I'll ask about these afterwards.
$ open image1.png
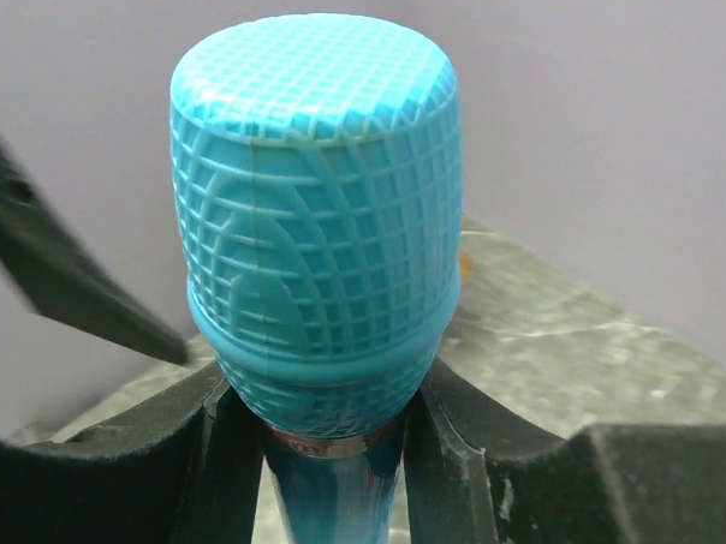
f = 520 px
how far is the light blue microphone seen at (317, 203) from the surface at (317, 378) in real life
approximately 3.0 cm

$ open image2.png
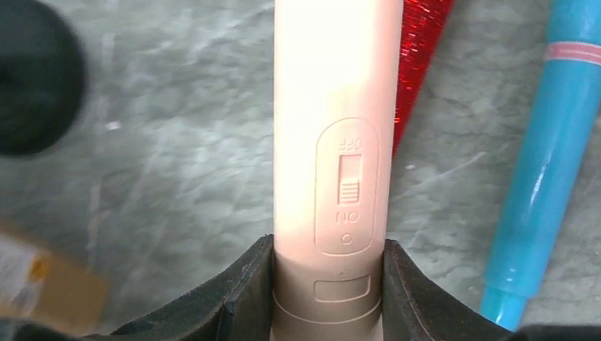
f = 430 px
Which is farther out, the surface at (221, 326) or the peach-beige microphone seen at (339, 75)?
the peach-beige microphone seen at (339, 75)

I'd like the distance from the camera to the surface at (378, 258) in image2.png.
approximately 12.4 cm

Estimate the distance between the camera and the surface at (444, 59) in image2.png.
approximately 26.5 cm

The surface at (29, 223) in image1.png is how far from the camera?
approximately 17.1 cm

